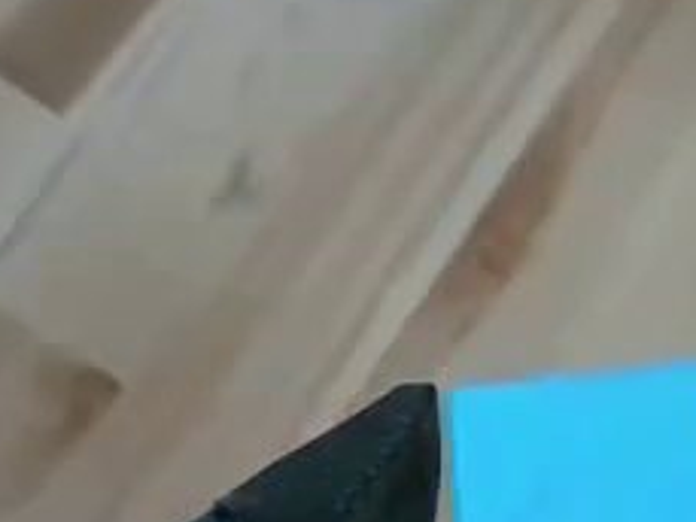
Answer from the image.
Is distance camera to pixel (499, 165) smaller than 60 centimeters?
yep

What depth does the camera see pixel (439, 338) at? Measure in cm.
The depth is 24 centimeters.

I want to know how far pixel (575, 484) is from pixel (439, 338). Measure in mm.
Estimated: 52 millimeters.

